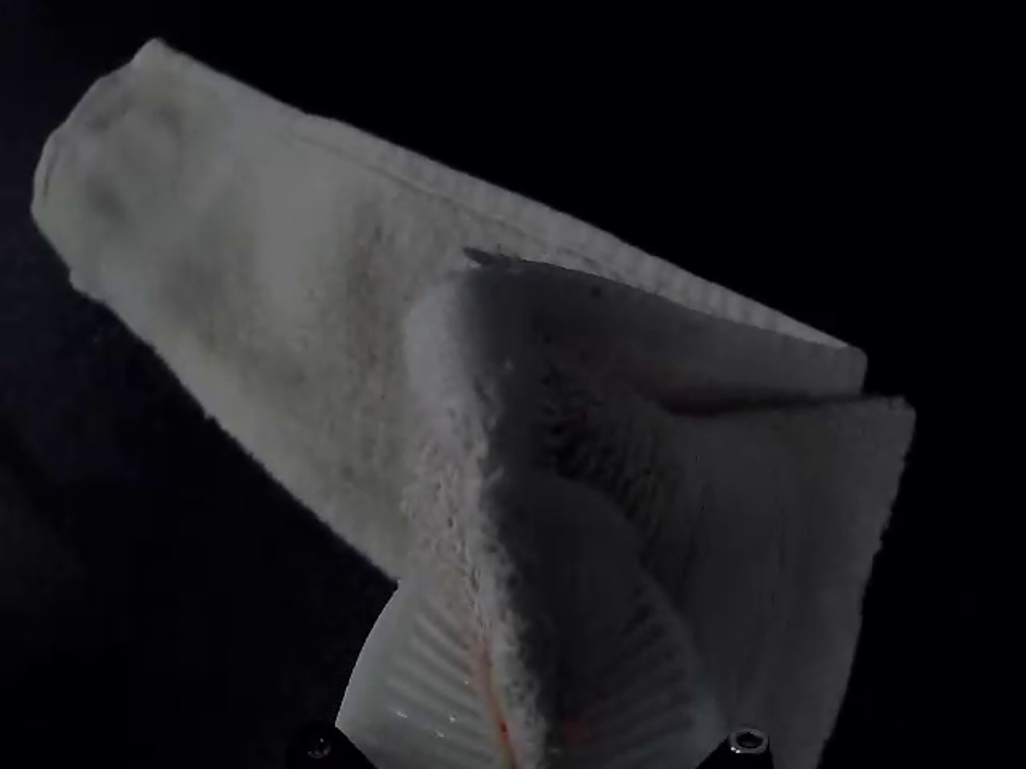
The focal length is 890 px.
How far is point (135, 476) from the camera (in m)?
0.293
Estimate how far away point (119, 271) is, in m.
0.292
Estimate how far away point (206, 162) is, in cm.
28.6
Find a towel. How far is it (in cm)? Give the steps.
Pixel: (305, 265)
Edges: (379, 566), (542, 207)
Size in the image = √((542 - 379)² + (566 - 207)²) = 394 px
True size ≈ 10.6 cm
Depth = focal length × true size / size in the image = 890 × 10.6 / 394 = 23.9 cm
